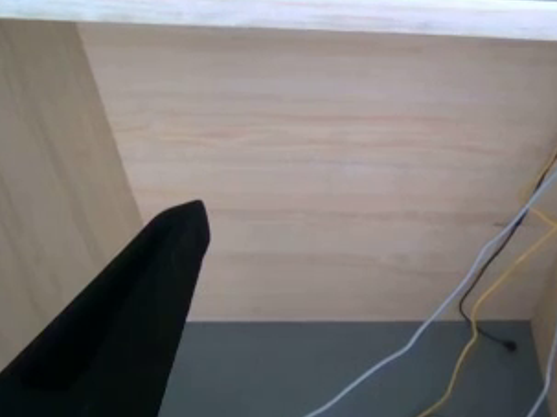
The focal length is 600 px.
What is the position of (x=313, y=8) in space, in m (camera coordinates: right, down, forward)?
(0.014, -0.074, 0.233)

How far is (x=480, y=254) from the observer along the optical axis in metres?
1.077

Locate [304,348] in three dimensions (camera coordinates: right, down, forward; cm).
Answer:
(5.5, 27.8, 122.4)

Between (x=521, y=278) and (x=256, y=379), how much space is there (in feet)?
1.785

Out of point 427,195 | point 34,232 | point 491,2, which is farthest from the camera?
point 427,195

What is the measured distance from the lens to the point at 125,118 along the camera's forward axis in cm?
94.6

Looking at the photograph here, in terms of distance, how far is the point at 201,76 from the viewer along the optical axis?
2.893 ft

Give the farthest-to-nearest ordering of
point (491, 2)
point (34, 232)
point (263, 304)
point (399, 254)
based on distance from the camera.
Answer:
point (263, 304) → point (399, 254) → point (34, 232) → point (491, 2)

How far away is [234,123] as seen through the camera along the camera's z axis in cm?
93.4

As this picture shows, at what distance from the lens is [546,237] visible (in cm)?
102.4

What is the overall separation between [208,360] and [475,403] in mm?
521

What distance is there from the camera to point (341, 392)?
3.787ft

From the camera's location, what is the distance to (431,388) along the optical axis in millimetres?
1135

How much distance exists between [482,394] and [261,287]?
46.9cm

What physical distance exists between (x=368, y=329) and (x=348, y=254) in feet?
0.697

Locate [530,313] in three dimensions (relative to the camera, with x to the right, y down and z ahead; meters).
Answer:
(0.514, 0.214, 1.181)

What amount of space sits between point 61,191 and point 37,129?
0.086 meters

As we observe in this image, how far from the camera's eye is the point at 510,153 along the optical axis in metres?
0.912

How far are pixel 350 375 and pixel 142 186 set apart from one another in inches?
20.38

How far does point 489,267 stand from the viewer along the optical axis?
43.18 inches

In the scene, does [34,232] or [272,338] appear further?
[272,338]

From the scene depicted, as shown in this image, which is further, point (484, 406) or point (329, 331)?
point (329, 331)

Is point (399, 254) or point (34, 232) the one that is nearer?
point (34, 232)
